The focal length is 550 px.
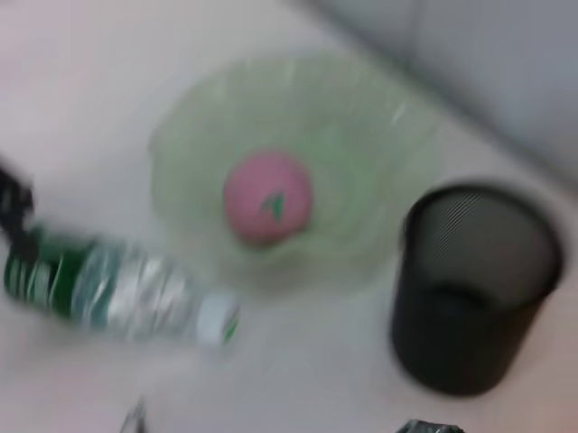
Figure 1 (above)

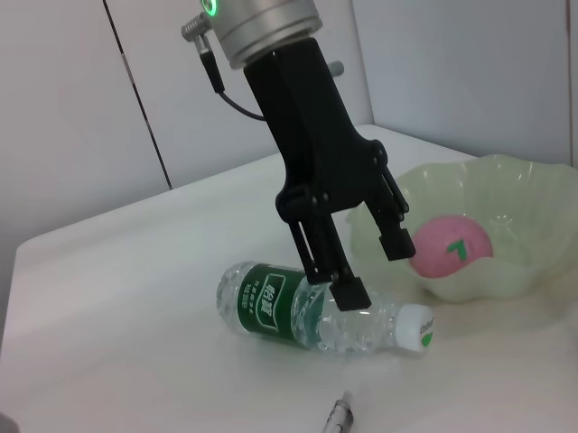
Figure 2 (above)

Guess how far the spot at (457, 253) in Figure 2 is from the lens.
roughly 17.2 in
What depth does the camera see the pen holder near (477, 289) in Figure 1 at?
roughly 13.4 in
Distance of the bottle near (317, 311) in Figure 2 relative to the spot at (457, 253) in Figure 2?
roughly 4.9 in
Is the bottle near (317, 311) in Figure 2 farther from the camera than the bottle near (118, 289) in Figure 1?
yes
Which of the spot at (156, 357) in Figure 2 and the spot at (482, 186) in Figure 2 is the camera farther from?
the spot at (482, 186) in Figure 2
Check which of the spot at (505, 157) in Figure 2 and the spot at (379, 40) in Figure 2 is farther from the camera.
the spot at (379, 40) in Figure 2
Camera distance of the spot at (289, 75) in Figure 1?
roughly 18.8 in
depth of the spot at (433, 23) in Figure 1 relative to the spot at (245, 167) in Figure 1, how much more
roughly 3.6 in
